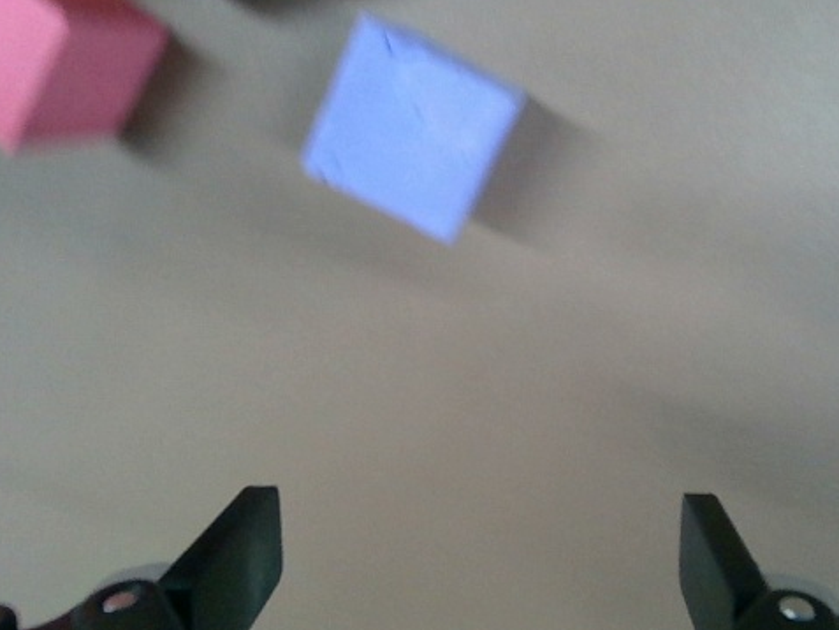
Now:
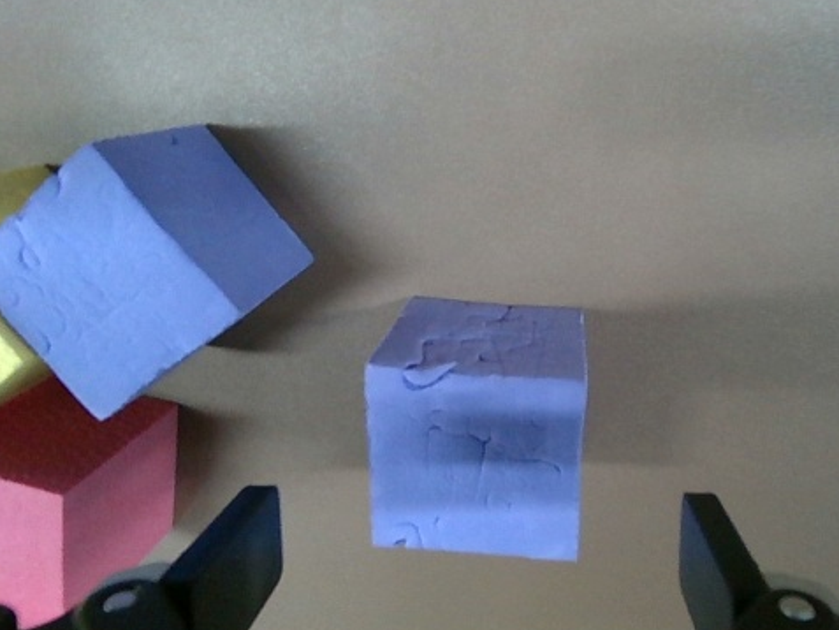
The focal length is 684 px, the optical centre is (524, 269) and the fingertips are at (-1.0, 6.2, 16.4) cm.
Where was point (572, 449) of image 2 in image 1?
[482, 149]
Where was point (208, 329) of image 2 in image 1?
out of view
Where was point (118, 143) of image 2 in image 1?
out of view
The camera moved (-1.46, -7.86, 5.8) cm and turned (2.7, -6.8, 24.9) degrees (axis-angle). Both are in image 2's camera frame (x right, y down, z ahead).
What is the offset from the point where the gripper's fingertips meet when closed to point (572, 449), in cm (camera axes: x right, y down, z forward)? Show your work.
Match in image 1: (482, 149)
Lens distortion: small
With the camera's turn undone = (482, 149) rotated by (-2.7, 6.8, -24.9) degrees = (521, 193)
Parallax in y = 193 - 449 = -256 px
Pixels from centre = 193 - 269 = -76 px
Depth = (focal length * move down - pixels from centre * move ahead) / parallax = (684 * (-7.86) - (-76) * 5.8) / (-256) = (-5376.24 - (-440.8)) / (-256) = -4935.44 / (-256) = 19.3 cm
Right of the camera = (x - centre x) * depth / focal length = (572 - 524) * 19.3 / 684 = 1.4 cm
Down from the camera = (y - centre y) * depth / focal length = (449 - 269) * 19.3 / 684 = 5.1 cm
From the fingertips = (right, down, depth) - fingertips = (1.4, 5.1, 19.3) - (-1.0, 6.2, 16.4) = (2.4, -1.1, 2.9) cm
Would the fingertips close on that exact spot? no
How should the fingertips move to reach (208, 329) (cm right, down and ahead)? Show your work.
Match in image 1: out of view, so can't triangulate
Estimated depth ~ 19.0 cm
Right of the camera = (x - centre x) * depth / focal length = (208 - 524) * 19.0 / 684 = -8.8 cm
Down from the camera = (y - centre y) * depth / focal length = (329 - 269) * 19.0 / 684 = 1.7 cm
From the fingertips = (right, down, depth) - fingertips = (-8.8, 1.7, 19.0) - (-1.0, 6.2, 16.4) = (-7.8, -4.5, 2.6) cm
Would the fingertips close on that exact spot? no
